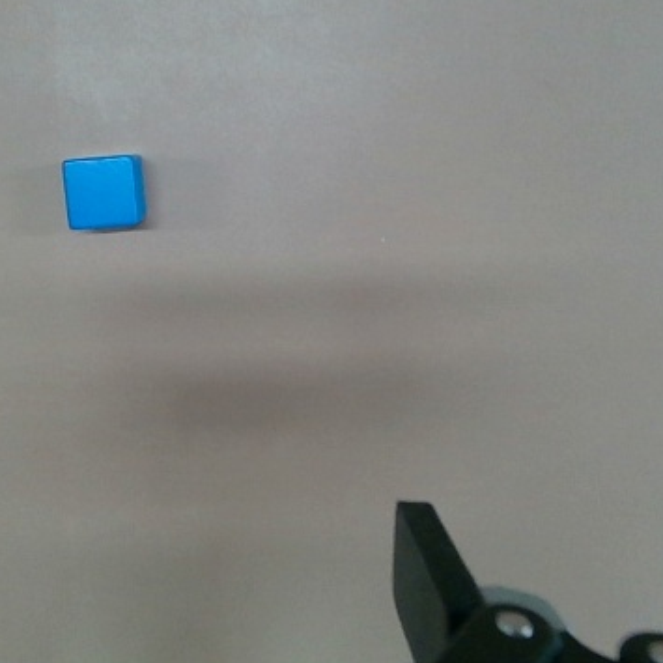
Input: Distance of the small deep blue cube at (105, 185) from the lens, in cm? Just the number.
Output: 51.0
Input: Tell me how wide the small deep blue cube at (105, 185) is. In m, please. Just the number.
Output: 0.054
